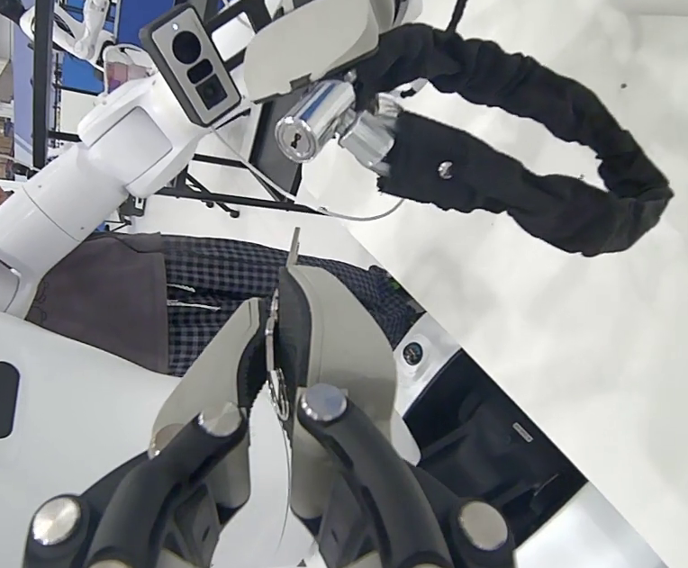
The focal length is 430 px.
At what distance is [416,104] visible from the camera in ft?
1.961

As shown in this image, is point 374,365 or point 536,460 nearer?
point 374,365

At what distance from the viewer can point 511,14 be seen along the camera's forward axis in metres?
0.486

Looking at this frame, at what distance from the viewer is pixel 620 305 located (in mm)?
395

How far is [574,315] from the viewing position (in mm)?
427

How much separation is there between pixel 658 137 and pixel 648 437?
247 mm

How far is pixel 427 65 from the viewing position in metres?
0.198

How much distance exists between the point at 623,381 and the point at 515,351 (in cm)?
10.3

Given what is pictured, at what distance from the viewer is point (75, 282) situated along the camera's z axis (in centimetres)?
78.4

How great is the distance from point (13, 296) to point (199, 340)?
48.2 centimetres

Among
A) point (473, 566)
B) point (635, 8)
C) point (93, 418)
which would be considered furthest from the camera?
point (635, 8)

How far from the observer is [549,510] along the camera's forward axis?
2.331 ft

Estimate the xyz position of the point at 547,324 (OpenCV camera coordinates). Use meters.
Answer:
(0.197, 0.040, 0.446)

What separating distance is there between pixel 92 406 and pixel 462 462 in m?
0.746

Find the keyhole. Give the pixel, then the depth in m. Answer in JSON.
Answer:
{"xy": [295, 139], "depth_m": 0.165}

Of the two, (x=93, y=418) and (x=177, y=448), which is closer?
(x=177, y=448)

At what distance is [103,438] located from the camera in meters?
0.334

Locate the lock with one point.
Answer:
(517, 84)

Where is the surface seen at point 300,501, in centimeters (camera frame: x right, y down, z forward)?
(-1.0, 4.8, 9.3)
